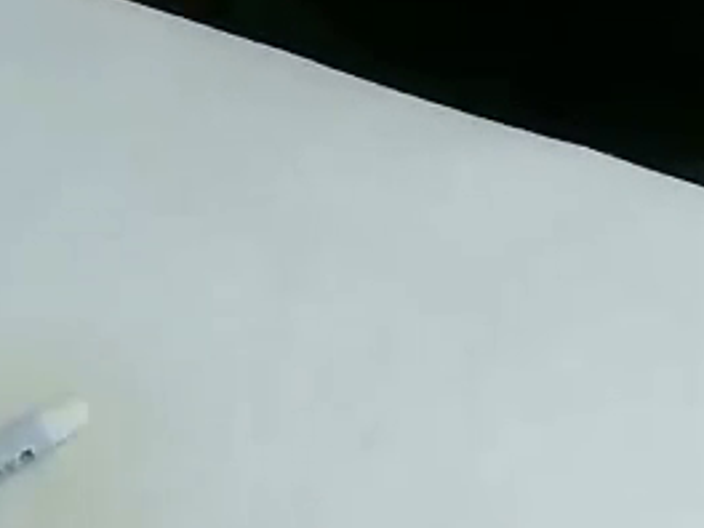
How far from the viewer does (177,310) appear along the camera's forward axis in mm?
393

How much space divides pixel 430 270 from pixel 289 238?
0.161ft

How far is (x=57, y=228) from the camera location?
16.11 inches

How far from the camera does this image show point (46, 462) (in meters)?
0.361

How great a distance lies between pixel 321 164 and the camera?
1.409ft

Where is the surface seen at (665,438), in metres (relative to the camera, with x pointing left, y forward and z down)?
(-0.100, 0.375, 0.055)

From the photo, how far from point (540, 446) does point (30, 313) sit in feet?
0.550

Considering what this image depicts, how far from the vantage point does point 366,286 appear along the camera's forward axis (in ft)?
1.319

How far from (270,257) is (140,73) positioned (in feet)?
0.300

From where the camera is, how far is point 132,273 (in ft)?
1.314

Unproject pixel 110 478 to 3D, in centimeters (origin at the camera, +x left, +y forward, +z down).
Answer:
(7.2, 35.9, 6.4)

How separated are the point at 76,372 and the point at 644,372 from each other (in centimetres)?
18.2

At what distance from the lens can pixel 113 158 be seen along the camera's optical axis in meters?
0.426

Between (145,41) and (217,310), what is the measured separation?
118 mm

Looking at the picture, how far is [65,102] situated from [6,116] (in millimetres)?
20

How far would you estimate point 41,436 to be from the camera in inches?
14.12

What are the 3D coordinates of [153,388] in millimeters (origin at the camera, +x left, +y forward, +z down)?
(62, 377, 39)

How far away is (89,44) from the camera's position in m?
0.455
